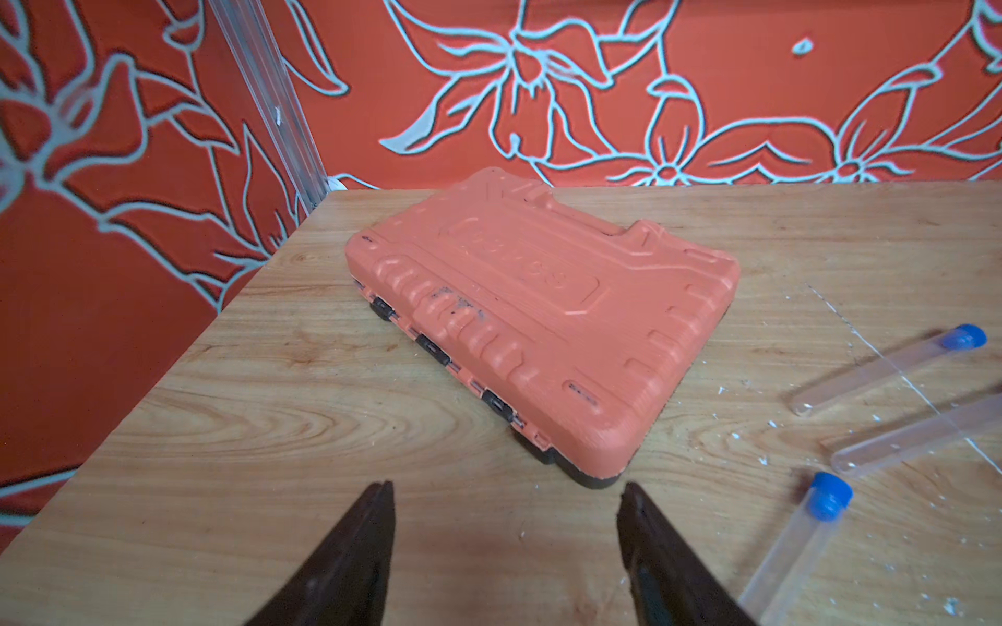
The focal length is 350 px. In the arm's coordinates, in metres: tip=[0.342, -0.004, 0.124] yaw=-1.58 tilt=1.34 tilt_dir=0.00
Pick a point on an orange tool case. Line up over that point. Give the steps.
Orange tool case: pixel (543, 325)
Spot straight below the gripper: (520, 606)
Offset right in the image ~ 0.020 m
Offset up in the image ~ 0.115 m
Image right, in the arm's axes = (cos(yaw), sin(yaw)) = (cos(-1.58), sin(-1.58)) = (-0.009, -1.000)
Image up, in the arm's axes = (-sin(yaw), cos(yaw)) = (1.000, -0.009)
Move = offset right * image right + offset up * image up = 0.020 * (-0.009, -1.000) + 0.115 * (1.000, -0.009) = (0.115, -0.021) m
New position = tip + move = (0.342, -0.004) + (0.115, -0.021) = (0.457, -0.025) m
Length of the move = sqrt(0.115**2 + (-0.021)**2) = 0.117 m
Lined up to begin with (within 0.02 m)? 0.117 >= 0.02, so no
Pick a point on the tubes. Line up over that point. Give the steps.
Tubes: pixel (785, 557)
Spot straight below the gripper: (520, 606)
Offset right in the image ~ 0.132 m
Offset up in the image ~ 0.015 m
Image right, in the arm's axes = (cos(yaw), sin(yaw)) = (cos(-1.58), sin(-1.58)) = (-0.009, -1.000)
Image up, in the arm's axes = (-sin(yaw), cos(yaw)) = (1.000, -0.009)
Move = offset right * image right + offset up * image up = 0.132 * (-0.009, -1.000) + 0.015 * (1.000, -0.009) = (0.014, -0.132) m
New position = tip + move = (0.342, -0.004) + (0.014, -0.132) = (0.356, -0.136) m
Length of the move = sqrt(0.014**2 + (-0.132)**2) = 0.133 m
Lined up to begin with (within 0.02 m)? 0.133 >= 0.02, so no
